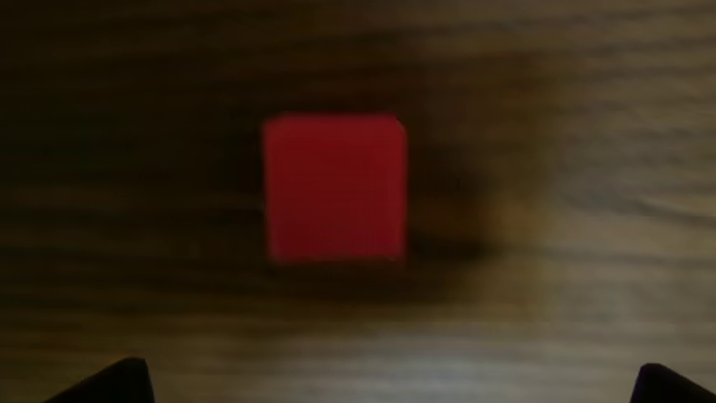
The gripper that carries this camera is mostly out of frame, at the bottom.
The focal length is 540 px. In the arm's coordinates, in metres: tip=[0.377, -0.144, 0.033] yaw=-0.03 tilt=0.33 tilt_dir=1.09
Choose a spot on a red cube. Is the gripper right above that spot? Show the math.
Red cube: pixel (335, 187)
Where the gripper would land: (371, 311)
Offset right in the image ≈ -0.008 m
Offset up in the image ≈ 0.036 m
Image right, in the arm's axes = (cos(yaw), sin(yaw)) = (cos(-0.03), sin(-0.03)) = (1.000, -0.030)
Image up, in the arm's axes = (-sin(yaw), cos(yaw)) = (0.030, 1.000)
Move = offset right × image right + offset up × image up = -0.008 × (1.000, -0.030) + 0.036 × (0.030, 1.000) = (-0.007, 0.036) m
New position = tip + move = (0.377, -0.144) + (-0.007, 0.036) = (0.370, -0.108) m
Distance to move = √((-0.007)² + 0.036²) = 0.037 m
Lined up (within 0.02 m)? 0.037 ≥ 0.02, so no
